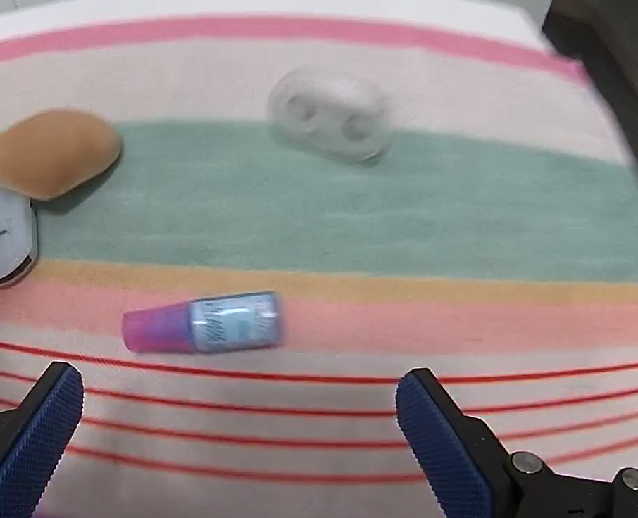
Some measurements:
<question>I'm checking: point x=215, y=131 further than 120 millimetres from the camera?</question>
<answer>yes</answer>
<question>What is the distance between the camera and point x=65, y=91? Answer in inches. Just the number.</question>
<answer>8.5</answer>
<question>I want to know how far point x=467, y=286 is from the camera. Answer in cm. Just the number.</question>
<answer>17.7</answer>
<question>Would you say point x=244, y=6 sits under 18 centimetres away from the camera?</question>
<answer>no</answer>
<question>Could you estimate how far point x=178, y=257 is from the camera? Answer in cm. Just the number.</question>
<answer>17.1</answer>
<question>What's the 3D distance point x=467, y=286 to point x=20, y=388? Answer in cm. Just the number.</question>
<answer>18.8</answer>
